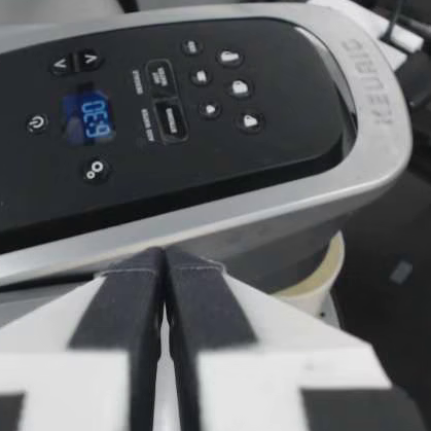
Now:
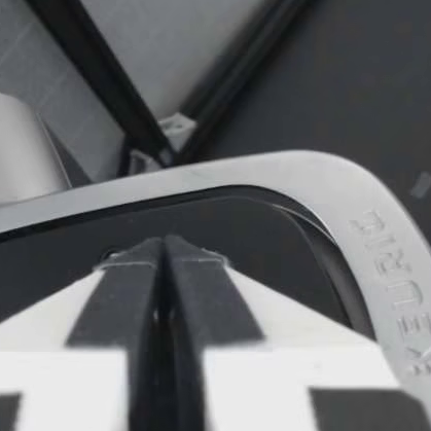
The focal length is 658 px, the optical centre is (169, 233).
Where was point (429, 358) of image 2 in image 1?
[386, 115]
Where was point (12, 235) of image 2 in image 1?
[123, 29]
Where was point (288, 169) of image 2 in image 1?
[303, 12]
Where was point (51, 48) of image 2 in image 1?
hidden
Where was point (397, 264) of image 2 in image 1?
[368, 68]
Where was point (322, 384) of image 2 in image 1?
on the gripper
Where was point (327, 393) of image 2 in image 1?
on the gripper
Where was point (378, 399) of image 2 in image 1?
on the gripper
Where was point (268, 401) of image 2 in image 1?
on the gripper
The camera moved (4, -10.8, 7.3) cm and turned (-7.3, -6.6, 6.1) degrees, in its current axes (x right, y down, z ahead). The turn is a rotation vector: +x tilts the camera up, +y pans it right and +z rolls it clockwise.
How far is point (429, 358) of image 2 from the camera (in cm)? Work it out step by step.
In image 1: (386, 115)
Lens distortion: small
With the camera's turn undone = (386, 115) rotated by (7.3, 6.6, -6.1) degrees = (463, -11)
Shift in y = -11 - 358 = -369 px
Pixels from centre = -11 - 233 = -244 px
Depth = (focal length * move down - pixels from centre * move ahead) / shift = (658 * (-10.8) - (-244) * 7.3) / (-369) = (-7106.4 - (-1781.2)) / (-369) = -5325.2 / (-369) = 14.4 cm
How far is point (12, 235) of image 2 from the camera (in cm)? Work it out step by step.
In image 1: (123, 29)
Lens distortion: small
With the camera's turn undone = (123, 29) rotated by (7.3, 6.6, -6.1) degrees = (171, -64)
Shift in y = -64 - 235 = -299 px
Pixels from centre = -64 - 233 = -297 px
Depth = (focal length * move down - pixels from centre * move ahead) / shift = (658 * (-10.8) - (-297) * 7.3) / (-299) = (-7106.4 - (-2168.1)) / (-299) = -4938.3 / (-299) = 16.5 cm
